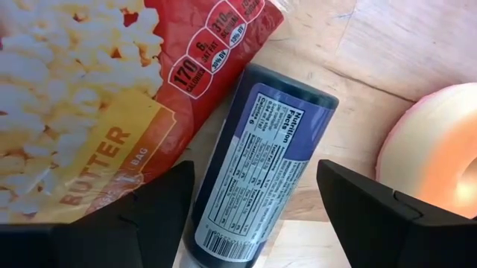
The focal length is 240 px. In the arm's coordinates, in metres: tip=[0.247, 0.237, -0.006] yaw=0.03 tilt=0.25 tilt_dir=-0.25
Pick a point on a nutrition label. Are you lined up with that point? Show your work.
Nutrition label: pixel (257, 170)
Where the gripper would land: (261, 172)
Gap right in the picture ~ -0.009 m
Gap up in the picture ~ 0.017 m
Picture right, in the arm's axes = (cos(yaw), sin(yaw)) = (cos(0.03), sin(0.03)) = (1.000, 0.030)
Picture up, in the arm's axes = (-sin(yaw), cos(yaw)) = (-0.030, 1.000)
Move = gap right * picture right + gap up * picture up = -0.009 * (1.000, 0.030) + 0.017 * (-0.030, 1.000) = (-0.010, 0.017) m
Goal = tip + move = (0.247, 0.237) + (-0.010, 0.017) = (0.237, 0.254) m
Distance to move = sqrt((-0.010)**2 + 0.017**2) = 0.01972 m
Lined up (within 0.02 m)? 0.01972 < 0.02, so yes
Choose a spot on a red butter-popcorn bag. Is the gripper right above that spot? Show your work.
Red butter-popcorn bag: pixel (112, 89)
Where the gripper would land: (261, 172)
Gap right in the picture ~ -0.053 m
Gap up in the picture ~ 0.043 m
Picture right, in the arm's axes = (cos(yaw), sin(yaw)) = (cos(0.03), sin(0.03)) = (1.000, 0.030)
Picture up, in the arm's axes = (-sin(yaw), cos(yaw)) = (-0.030, 1.000)
Move = gap right * picture right + gap up * picture up = -0.053 * (1.000, 0.030) + 0.043 * (-0.030, 1.000) = (-0.054, 0.041) m
Goal = tip + move = (0.247, 0.237) + (-0.054, 0.041) = (0.193, 0.278) m
Distance to move = sqrt((-0.054)**2 + 0.041**2) = 0.068 m
Lined up (within 0.02 m)? 0.068 >= 0.02, so no
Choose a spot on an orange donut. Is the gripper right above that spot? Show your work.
Orange donut: pixel (436, 155)
Where the gripper would land: (261, 172)
Gap right in the picture ~ 0.079 m
Gap up in the picture ~ 0.007 m
Picture right, in the arm's axes = (cos(yaw), sin(yaw)) = (cos(0.03), sin(0.03)) = (1.000, 0.030)
Picture up, in the arm's axes = (-sin(yaw), cos(yaw)) = (-0.030, 1.000)
Move = gap right * picture right + gap up * picture up = 0.079 * (1.000, 0.030) + 0.007 * (-0.030, 1.000) = (0.079, 0.009) m
Goal = tip + move = (0.247, 0.237) + (0.079, 0.009) = (0.326, 0.246) m
Distance to move = sqrt(0.079**2 + 0.009**2) = 0.080 m
Lined up (within 0.02 m)? 0.080 >= 0.02, so no
